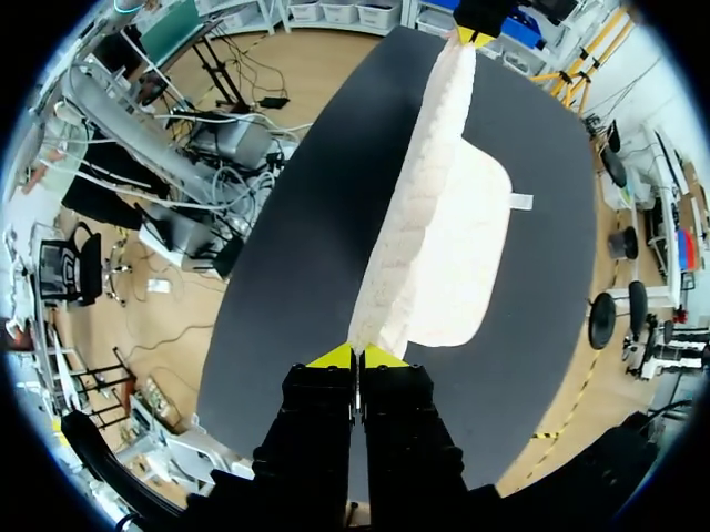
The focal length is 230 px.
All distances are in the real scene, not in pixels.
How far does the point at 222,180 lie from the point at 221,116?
0.31 meters

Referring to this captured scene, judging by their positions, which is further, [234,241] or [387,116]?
[234,241]

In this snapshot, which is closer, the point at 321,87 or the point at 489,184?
the point at 489,184

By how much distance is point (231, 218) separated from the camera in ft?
3.10

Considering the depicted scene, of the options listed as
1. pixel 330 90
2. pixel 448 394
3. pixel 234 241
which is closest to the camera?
pixel 448 394

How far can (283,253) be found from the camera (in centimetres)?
35.1

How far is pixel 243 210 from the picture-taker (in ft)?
3.24

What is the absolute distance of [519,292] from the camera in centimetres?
32.8

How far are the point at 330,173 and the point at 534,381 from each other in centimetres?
53.0

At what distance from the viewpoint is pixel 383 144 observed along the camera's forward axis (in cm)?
36.9

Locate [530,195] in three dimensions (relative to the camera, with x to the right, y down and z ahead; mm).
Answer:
(327, -130, 348)

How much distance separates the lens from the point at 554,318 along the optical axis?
12.49 inches

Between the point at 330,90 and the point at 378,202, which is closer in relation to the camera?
the point at 378,202

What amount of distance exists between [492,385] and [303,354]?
317 mm

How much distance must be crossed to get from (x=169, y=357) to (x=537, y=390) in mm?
1784

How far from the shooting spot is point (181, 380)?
1.02 metres

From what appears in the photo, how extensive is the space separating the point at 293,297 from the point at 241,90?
5.851 ft

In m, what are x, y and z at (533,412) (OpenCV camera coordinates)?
(0.342, 0.296, 0.294)

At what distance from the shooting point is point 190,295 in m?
1.09

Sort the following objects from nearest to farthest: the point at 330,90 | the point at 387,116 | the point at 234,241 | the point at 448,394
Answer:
the point at 448,394, the point at 387,116, the point at 234,241, the point at 330,90

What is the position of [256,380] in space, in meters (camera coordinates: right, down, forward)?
(-0.172, 0.195, 0.326)

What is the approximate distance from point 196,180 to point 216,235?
11.23 inches

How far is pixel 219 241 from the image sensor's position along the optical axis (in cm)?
92.0
